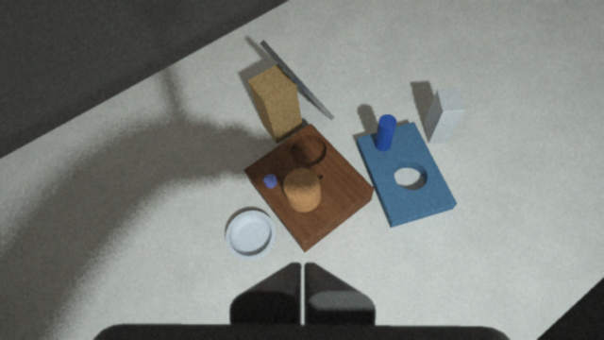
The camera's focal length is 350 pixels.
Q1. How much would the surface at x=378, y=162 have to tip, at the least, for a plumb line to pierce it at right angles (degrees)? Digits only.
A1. 0

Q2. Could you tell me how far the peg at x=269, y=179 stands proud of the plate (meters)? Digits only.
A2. 0.009

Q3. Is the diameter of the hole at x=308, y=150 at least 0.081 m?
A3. Nope

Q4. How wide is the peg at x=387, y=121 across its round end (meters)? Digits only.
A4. 0.022

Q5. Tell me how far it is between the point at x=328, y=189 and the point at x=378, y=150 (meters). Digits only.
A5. 0.098

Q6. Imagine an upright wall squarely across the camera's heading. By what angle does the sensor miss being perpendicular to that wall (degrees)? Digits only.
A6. 27

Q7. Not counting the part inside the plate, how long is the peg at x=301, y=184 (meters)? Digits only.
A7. 0.035

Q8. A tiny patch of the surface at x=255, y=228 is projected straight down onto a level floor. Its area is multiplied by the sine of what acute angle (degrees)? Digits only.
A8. 90

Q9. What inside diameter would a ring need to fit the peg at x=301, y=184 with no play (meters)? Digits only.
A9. 0.042

